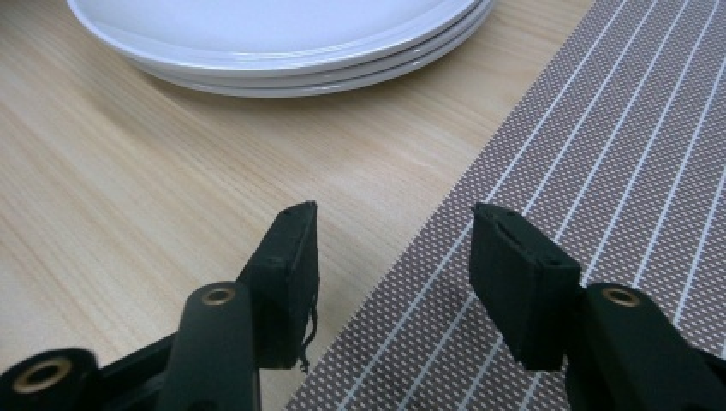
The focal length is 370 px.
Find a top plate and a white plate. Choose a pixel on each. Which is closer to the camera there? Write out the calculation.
Top plate: at (233, 38), depth: about 17.8 cm
White plate: at (331, 76), depth: about 13.5 cm
Depths: 13.5 < 17.8
Closer to the camera: white plate
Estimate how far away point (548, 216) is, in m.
0.129
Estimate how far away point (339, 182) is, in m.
0.139
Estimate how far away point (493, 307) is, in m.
0.080
